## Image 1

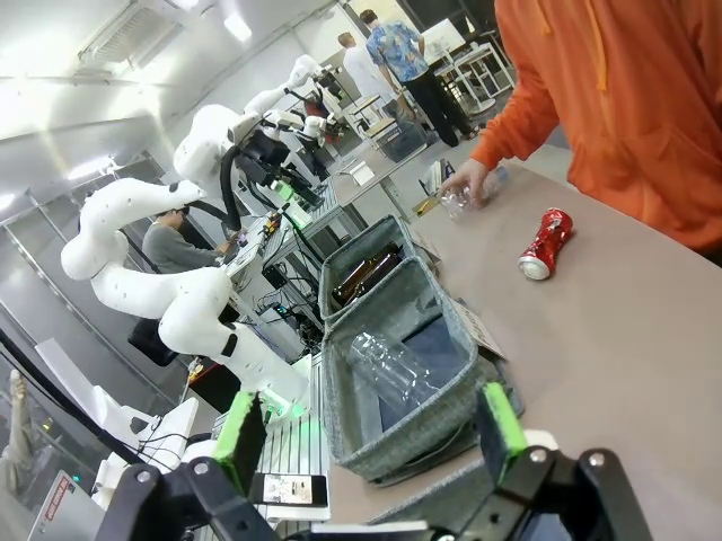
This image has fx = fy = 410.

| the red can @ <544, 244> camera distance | 57.6 centimetres. |
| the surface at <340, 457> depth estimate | 46.4 centimetres. |
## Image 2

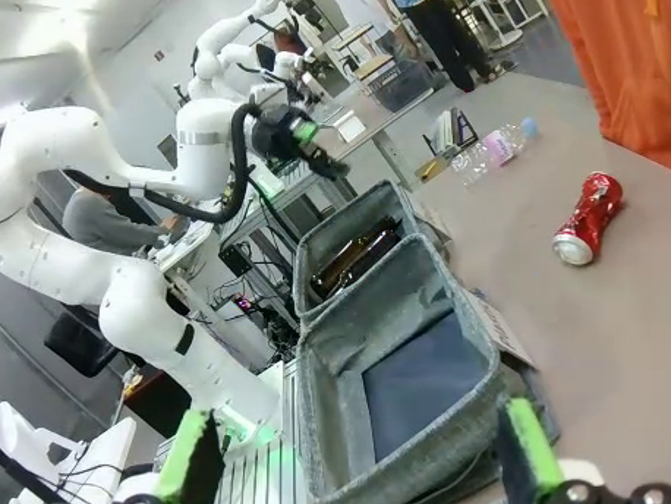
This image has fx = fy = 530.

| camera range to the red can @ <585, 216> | 57.2 centimetres. |
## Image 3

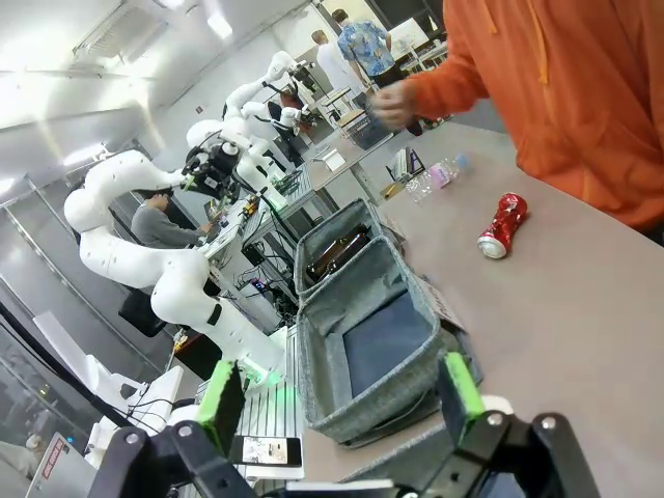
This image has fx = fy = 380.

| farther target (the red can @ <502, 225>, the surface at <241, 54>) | The surface at <241, 54>. |
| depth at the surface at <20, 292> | 257.7 centimetres. |
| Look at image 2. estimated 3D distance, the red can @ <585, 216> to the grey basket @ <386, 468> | 37.3 centimetres. |
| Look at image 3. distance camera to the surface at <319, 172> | 240.9 centimetres. |
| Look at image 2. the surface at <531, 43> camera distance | 423.3 centimetres. |
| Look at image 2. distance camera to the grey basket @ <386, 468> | 40.9 centimetres. |
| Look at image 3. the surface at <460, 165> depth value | 88.9 centimetres. |
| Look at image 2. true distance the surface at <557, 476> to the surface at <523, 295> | 53.7 centimetres. |
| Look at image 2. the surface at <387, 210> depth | 95.4 centimetres. |
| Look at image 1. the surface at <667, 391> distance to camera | 32.2 centimetres. |
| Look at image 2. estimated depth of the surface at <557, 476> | 9.9 centimetres. |
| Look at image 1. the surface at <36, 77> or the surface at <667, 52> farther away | The surface at <36, 77>. |
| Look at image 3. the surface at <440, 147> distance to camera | 344.4 centimetres. |
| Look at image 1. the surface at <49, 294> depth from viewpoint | 296.7 centimetres. |
